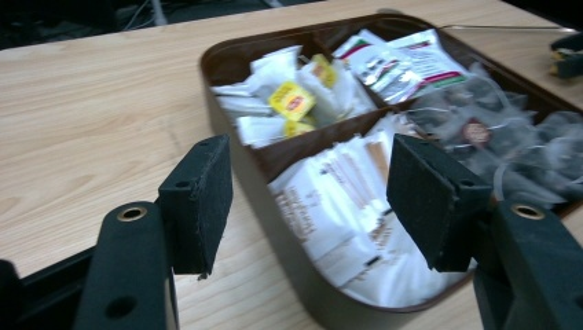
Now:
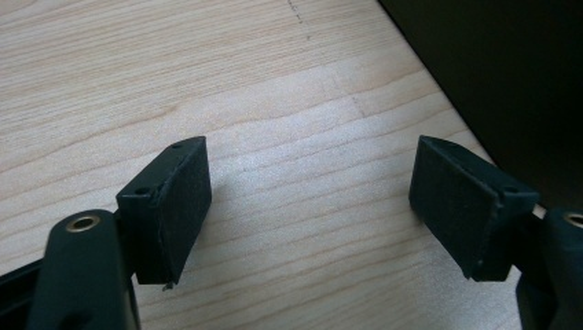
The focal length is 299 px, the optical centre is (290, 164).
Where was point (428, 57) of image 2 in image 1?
[265, 231]
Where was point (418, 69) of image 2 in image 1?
[262, 237]
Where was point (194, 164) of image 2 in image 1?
on the gripper
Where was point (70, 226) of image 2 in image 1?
on the gripper
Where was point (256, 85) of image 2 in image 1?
hidden
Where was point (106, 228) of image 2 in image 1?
on the gripper
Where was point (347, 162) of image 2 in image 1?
[211, 310]
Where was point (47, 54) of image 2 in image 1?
[14, 251]
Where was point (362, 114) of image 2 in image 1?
[224, 274]
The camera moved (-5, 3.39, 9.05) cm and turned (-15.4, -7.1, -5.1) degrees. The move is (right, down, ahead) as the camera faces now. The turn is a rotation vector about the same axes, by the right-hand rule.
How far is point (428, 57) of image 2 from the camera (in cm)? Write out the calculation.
Same point in image 1: (265, 231)
Lens distortion: small
With the camera's turn undone = (265, 231) rotated by (15.4, 7.1, 5.1) degrees = (300, 149)
Disparity in x = 300 − 428 = -128 px
Pixels from centre = 300 − 290 = 10 px
Depth = (focal length × move right − pixels from centre × move ahead) / disparity = (299 × (-5) − 10 × 9.05) / (-128) = (-1495 − 90.5) / (-128) = -1585.5 / (-128) = 12.4 cm
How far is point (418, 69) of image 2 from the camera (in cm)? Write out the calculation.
Same point in image 1: (262, 237)
Lens distortion: small
With the camera's turn undone = (262, 237) rotated by (15.4, 7.1, 5.1) degrees = (297, 154)
Disparity in x = 297 − 418 = -121 px
Pixels from centre = 297 − 290 = 7 px
Depth = (focal length × move right − pixels from centre × move ahead) / disparity = (299 × (-5) − 7 × 9.05) / (-121) = (-1495 − 63.35) / (-121) = -1558.35 / (-121) = 12.9 cm
